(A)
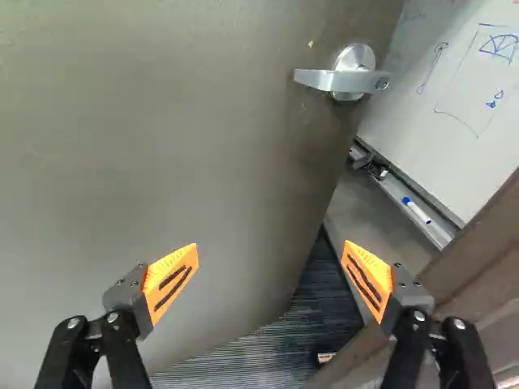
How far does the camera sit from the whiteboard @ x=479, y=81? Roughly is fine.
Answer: 477 mm.
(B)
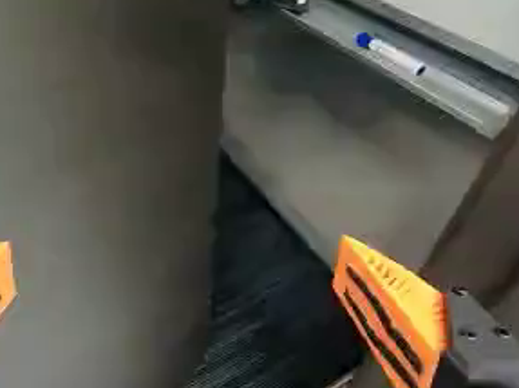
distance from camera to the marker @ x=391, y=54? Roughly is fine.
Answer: 701 mm.
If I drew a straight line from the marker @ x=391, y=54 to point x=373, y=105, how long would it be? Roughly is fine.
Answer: 177 mm.
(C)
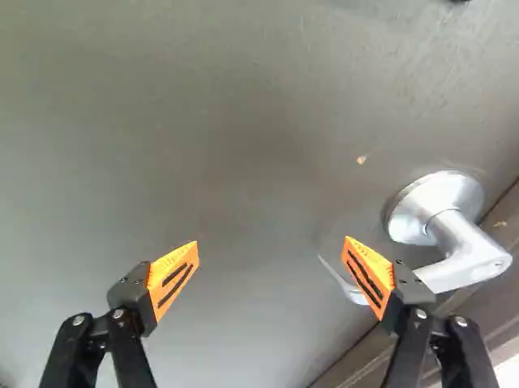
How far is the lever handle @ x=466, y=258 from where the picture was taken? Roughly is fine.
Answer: 135 mm.
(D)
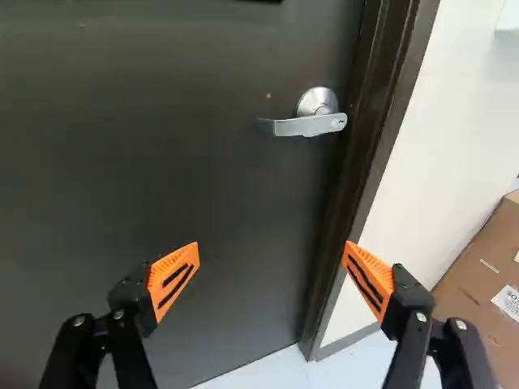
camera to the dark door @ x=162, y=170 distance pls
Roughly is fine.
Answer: 316 mm.
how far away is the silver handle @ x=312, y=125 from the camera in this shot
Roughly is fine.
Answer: 291 mm.
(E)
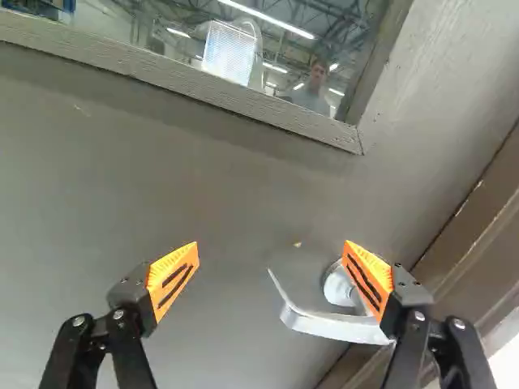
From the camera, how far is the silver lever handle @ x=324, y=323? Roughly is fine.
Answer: 173 mm.
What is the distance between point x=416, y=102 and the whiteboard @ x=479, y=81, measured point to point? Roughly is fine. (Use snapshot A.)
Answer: 196 mm.
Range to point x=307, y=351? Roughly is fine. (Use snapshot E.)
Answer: 302 mm.
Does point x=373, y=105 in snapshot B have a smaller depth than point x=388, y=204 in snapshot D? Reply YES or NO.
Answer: NO.
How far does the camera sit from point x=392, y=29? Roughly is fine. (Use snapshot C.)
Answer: 122 mm.
